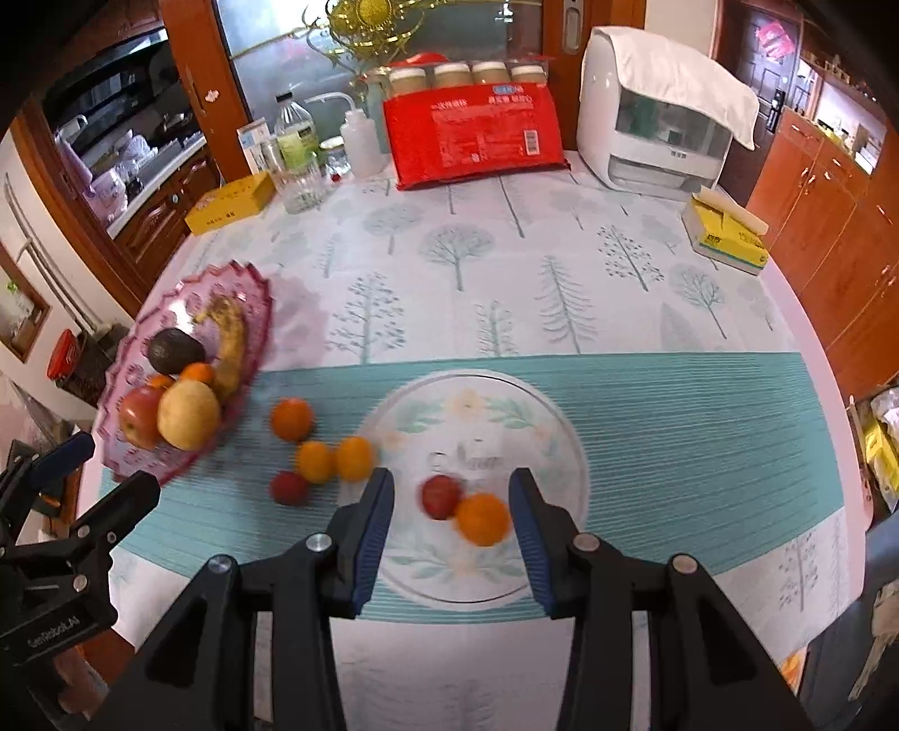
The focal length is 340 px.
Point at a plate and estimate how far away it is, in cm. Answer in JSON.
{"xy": [470, 425], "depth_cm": 28.9}
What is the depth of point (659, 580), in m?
0.06
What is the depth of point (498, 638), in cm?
20.4
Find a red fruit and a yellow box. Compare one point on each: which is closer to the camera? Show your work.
Red fruit: pixel (441, 493), depth ~ 23.7 cm
Yellow box: pixel (241, 199), depth ~ 47.0 cm
Comparison: 23.7 < 47.0
Closer: red fruit
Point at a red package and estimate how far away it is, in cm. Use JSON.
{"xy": [454, 132], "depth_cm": 40.7}
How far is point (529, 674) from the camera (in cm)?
18.6
